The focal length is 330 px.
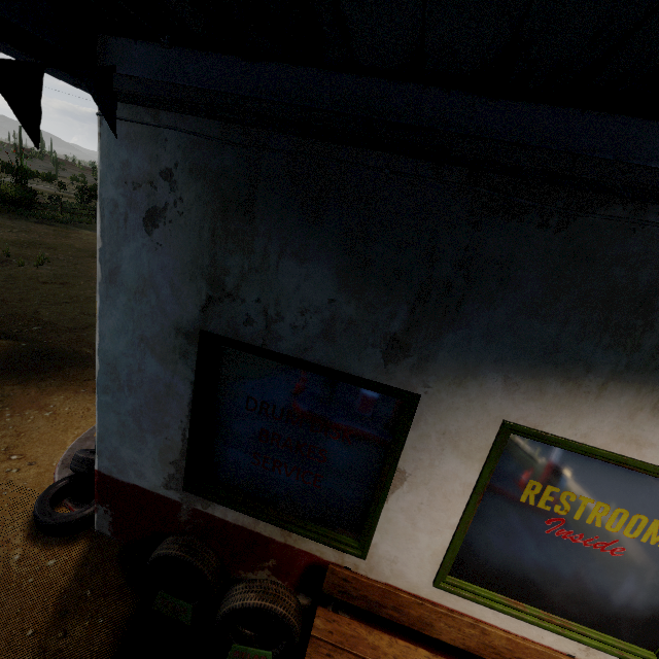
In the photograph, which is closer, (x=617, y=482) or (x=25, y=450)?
(x=617, y=482)

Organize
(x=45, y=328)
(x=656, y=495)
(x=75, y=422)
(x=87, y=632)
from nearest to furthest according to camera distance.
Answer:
1. (x=656, y=495)
2. (x=87, y=632)
3. (x=75, y=422)
4. (x=45, y=328)

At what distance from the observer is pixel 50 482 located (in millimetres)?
3908

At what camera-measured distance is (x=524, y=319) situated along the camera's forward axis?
6.77 ft

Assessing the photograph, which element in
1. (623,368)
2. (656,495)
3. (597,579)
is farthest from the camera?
(597,579)

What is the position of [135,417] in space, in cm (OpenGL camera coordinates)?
(-175, -79, -297)

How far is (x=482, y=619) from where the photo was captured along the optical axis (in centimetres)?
269

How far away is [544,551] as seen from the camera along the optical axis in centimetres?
248

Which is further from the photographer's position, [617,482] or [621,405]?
[617,482]

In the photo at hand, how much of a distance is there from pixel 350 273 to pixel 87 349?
713cm

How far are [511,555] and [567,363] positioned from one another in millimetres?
1607

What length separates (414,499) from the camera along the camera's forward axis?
2553 mm

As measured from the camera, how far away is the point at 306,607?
309 centimetres

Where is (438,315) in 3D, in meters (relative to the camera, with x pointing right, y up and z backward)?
(0.72, 0.09, -2.17)

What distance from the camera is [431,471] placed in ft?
8.07

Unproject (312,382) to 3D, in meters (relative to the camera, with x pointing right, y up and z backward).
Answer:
(-0.13, -0.41, -2.55)

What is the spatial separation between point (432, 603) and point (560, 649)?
3.50ft

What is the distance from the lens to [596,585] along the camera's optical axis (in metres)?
2.46

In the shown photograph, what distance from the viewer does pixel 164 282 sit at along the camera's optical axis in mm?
2562

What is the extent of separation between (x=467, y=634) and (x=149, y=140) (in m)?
4.37

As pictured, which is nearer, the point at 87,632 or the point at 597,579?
the point at 597,579

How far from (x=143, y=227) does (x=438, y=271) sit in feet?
7.11

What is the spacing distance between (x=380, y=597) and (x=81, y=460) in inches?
135
